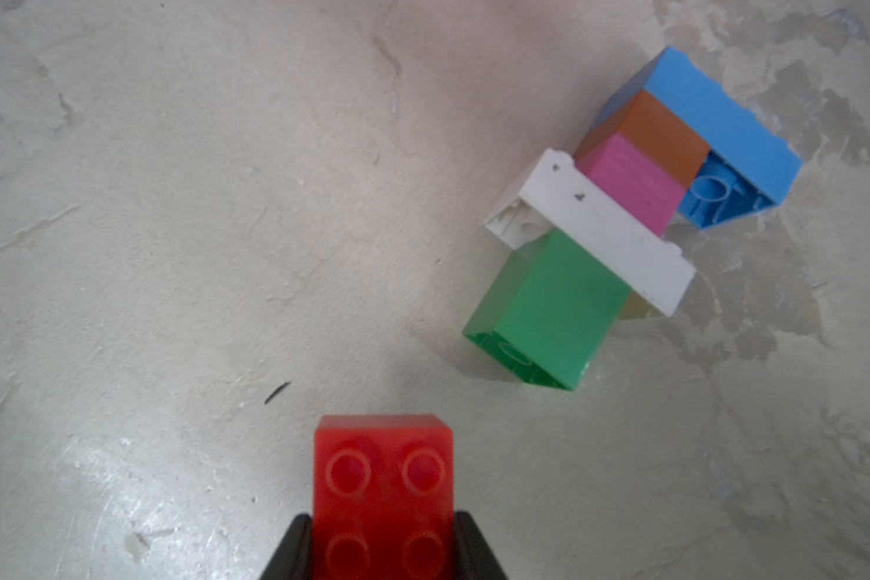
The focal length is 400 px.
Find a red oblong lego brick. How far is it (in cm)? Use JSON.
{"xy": [384, 458], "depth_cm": 8.6}
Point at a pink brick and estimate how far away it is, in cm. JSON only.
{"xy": [622, 172], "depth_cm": 13.2}
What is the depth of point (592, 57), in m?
0.17
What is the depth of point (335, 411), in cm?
14.6
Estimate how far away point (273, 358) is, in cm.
14.4
